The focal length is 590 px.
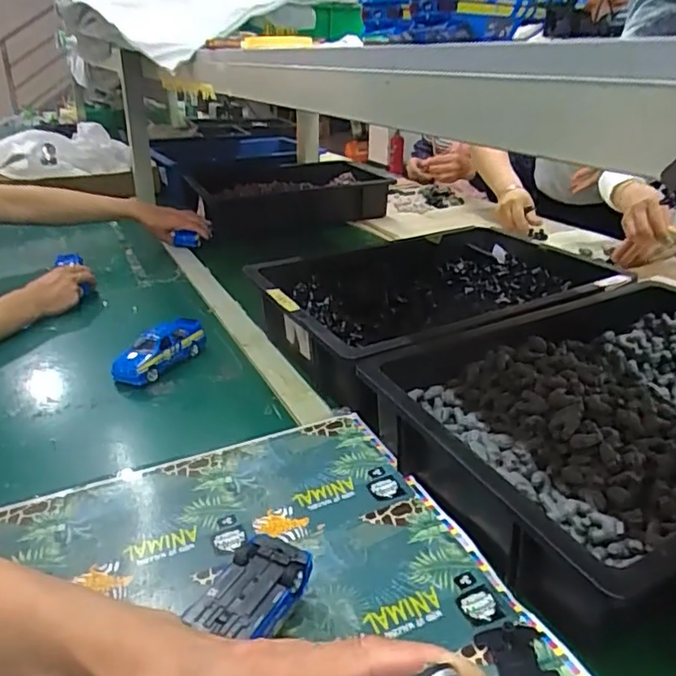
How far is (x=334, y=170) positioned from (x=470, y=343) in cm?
128.5

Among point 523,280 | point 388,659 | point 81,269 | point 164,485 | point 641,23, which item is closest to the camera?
point 388,659

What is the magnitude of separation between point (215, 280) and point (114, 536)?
663 mm

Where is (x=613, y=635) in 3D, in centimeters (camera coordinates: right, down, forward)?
(19.1, 20.6, 41.0)

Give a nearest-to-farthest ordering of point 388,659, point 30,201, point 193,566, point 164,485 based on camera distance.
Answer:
point 388,659 → point 193,566 → point 164,485 → point 30,201

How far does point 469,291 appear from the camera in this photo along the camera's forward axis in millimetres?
926

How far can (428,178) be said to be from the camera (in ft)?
5.79

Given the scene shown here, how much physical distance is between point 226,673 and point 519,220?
3.847 feet

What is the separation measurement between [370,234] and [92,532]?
1.09 metres

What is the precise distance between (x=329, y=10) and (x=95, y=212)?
0.61 meters

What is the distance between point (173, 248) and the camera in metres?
1.27

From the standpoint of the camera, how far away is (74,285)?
970 millimetres

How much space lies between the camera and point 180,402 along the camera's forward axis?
703 millimetres

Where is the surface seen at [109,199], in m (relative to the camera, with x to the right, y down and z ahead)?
(-0.470, -0.284, 1.214)

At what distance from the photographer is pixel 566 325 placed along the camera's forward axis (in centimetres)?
68.7

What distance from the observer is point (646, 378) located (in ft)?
2.23

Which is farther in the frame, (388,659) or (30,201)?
(30,201)

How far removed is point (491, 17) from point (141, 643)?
413mm

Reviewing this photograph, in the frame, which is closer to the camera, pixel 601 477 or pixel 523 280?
pixel 601 477

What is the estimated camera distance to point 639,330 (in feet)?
2.34

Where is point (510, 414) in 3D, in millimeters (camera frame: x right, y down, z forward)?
(164, 73, 563)

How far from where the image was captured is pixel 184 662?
0.27m

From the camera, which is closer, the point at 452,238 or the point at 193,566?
the point at 193,566
